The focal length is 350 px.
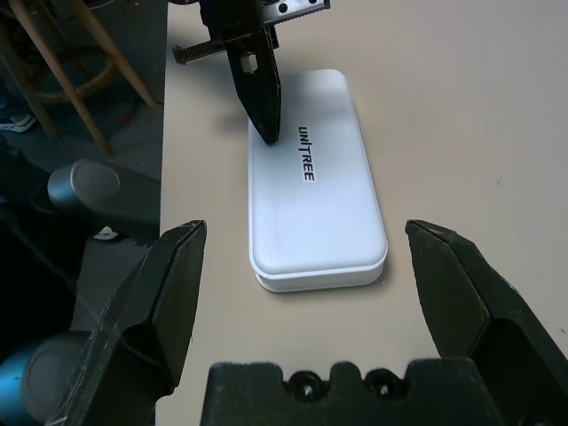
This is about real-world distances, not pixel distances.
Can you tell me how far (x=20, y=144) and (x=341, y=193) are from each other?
1.61 meters

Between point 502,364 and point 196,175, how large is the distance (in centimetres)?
24.1

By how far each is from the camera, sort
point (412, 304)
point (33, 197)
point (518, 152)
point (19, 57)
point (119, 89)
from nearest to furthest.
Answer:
point (412, 304)
point (518, 152)
point (33, 197)
point (19, 57)
point (119, 89)

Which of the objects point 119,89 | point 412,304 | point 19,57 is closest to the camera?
point 412,304

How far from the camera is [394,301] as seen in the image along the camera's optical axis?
20.3 cm

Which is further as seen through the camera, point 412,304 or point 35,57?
point 35,57

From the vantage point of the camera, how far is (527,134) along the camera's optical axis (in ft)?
0.85

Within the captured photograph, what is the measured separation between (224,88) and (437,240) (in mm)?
284

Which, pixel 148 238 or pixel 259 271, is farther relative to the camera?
pixel 148 238

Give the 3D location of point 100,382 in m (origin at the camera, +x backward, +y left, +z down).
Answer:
(-0.070, 0.036, 0.034)

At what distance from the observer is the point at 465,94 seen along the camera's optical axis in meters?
0.29

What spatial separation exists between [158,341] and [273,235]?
14.5cm

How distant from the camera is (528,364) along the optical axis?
6.8 centimetres

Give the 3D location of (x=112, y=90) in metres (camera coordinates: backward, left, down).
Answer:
(-1.521, 0.733, -0.539)

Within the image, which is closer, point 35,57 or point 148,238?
point 148,238

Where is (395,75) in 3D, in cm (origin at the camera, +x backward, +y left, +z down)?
(-31.3, -10.4, -12.3)

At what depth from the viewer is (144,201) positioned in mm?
461

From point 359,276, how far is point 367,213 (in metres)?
0.04

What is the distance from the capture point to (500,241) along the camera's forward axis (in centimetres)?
21.4

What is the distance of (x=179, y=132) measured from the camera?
30.8cm

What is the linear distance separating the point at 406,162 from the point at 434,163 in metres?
0.02

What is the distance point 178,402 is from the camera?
0.19 metres

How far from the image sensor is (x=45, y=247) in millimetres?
384
